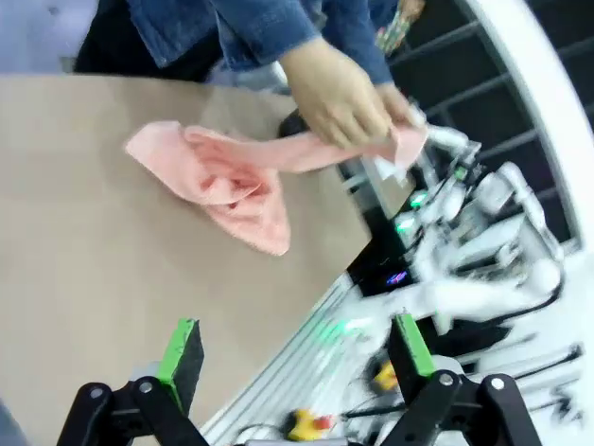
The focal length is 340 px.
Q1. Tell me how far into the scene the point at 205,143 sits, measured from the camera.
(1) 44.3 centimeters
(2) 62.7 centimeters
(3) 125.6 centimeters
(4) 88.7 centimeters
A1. (2)

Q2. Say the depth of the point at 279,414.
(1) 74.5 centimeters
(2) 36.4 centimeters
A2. (1)

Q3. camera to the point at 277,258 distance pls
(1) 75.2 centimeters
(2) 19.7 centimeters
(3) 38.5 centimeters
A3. (1)

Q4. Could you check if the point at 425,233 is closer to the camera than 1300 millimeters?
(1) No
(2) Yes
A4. (1)

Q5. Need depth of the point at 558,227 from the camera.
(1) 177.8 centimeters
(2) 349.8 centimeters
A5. (2)

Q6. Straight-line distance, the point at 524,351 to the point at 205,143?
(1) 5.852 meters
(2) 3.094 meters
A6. (2)

